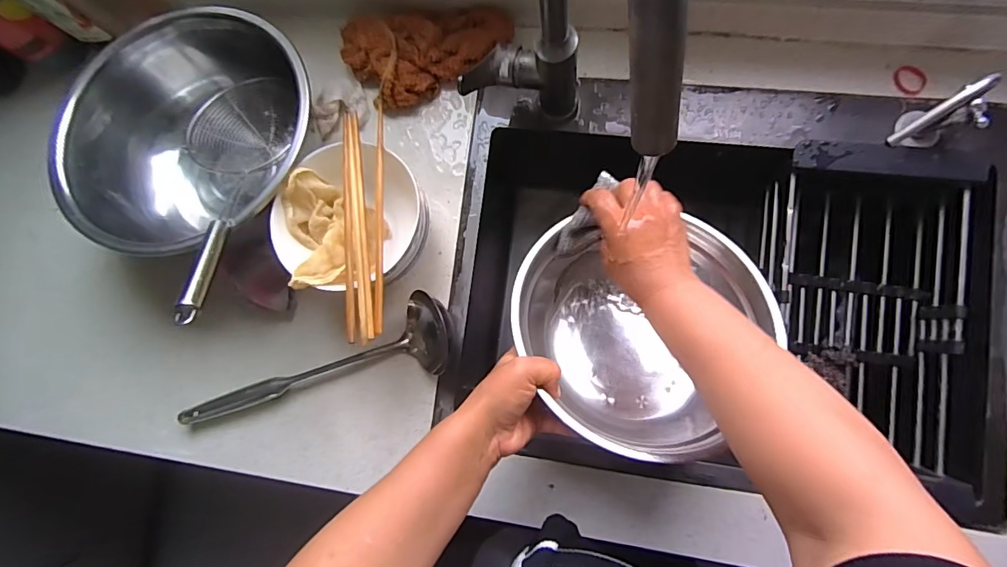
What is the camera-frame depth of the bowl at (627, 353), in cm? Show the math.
Opposite edges: (511, 336), (786, 336)
True span across the view ≈ 28.1 cm
Apparent span = 786 - 511 = 275 px
Focal length ≈ 460 px
Depth = focal length · true span / apparent span = 460 · 28.1 / 275 = 47.0 cm
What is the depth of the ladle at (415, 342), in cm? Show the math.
Opposite edges: (181, 424), (431, 296)
True span across the view ≈ 31.8 cm
Apparent span = √((431 - 181)² + (424 - 296)²) = 281 px
Depth = focal length · true span / apparent span = 460 · 31.8 / 281 = 52.1 cm
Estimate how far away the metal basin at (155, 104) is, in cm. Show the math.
Opposite edges: (51, 132), (306, 130)
True span across the view ≈ 29.2 cm
Apparent span = √((306 - 51)² + (132 - 130)²) = 255 px
Depth = focal length · true span / apparent span = 460 · 29.2 / 255 = 52.7 cm
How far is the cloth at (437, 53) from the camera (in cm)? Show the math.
Opposite edges: (340, 50), (513, 36)
True span across the view ≈ 21.1 cm
Apparent span = √((513 - 340)² + (50 - 36)²) = 174 px
Depth = focal length · true span / apparent span = 460 · 21.1 / 174 = 55.8 cm
